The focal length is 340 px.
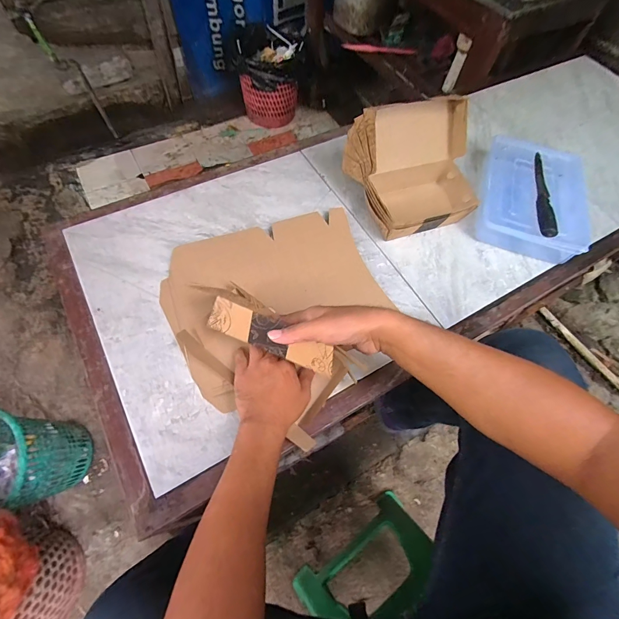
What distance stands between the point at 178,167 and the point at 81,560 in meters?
1.459

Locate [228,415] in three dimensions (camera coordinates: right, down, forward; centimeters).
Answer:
(-11.8, 15.4, 50.0)

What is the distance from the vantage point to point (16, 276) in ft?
4.200

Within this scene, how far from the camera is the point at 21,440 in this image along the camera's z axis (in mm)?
817

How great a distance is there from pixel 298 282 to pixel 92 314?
339 mm

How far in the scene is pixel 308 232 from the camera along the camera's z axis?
645 millimetres

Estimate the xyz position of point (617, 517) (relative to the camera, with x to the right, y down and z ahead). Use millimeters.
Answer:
(266, 180, 297)

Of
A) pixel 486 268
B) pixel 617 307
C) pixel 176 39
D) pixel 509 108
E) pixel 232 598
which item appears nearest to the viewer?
pixel 232 598

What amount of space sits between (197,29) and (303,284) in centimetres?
156.7

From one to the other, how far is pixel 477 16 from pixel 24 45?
82.07 inches

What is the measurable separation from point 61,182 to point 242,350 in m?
1.467

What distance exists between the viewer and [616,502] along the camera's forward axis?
28.9 cm

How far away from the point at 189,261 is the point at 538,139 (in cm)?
87.8

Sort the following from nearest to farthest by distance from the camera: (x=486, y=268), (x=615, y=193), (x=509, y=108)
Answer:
(x=486, y=268) → (x=615, y=193) → (x=509, y=108)

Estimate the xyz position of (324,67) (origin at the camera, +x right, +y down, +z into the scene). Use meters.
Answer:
(0.085, -1.332, 1.891)

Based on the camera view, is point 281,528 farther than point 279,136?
No

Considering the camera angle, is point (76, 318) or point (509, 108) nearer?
point (76, 318)

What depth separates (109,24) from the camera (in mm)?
1385

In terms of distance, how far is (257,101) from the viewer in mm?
1569

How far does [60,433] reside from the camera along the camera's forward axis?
0.959m

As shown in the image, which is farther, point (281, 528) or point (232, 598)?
point (281, 528)

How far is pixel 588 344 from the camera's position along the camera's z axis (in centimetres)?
132.5

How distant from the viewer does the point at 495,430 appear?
0.365 m
